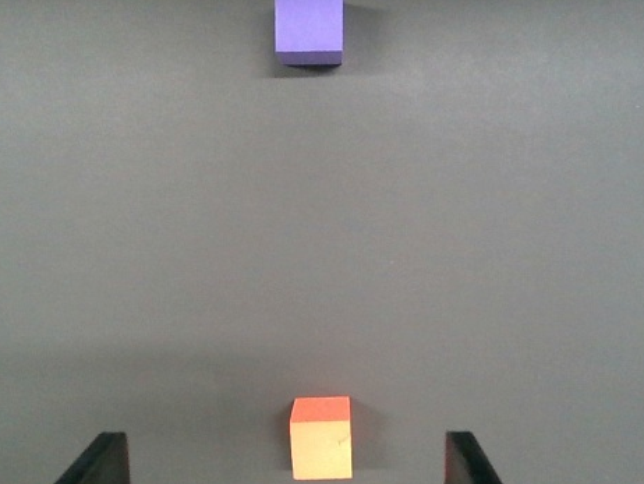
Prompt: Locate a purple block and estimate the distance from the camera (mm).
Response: (x=308, y=21), 496 millimetres

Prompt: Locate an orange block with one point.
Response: (x=321, y=438)

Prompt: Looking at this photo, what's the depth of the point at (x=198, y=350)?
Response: 590 millimetres

